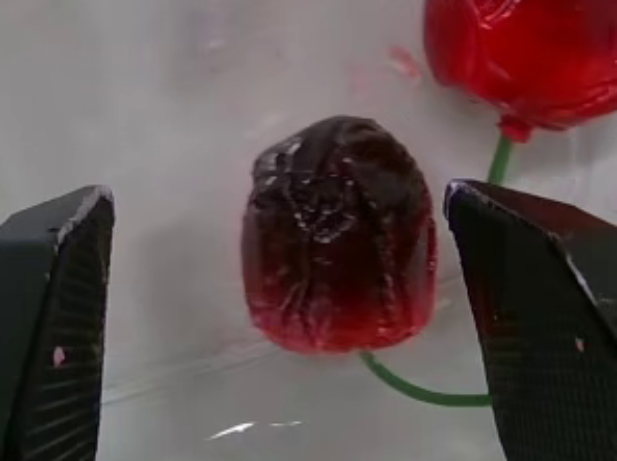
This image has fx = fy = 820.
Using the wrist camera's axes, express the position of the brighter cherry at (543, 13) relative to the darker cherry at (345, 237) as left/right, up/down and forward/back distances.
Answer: right 0.025m; up 0.027m; forward 0.002m
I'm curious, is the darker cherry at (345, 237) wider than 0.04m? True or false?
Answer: false
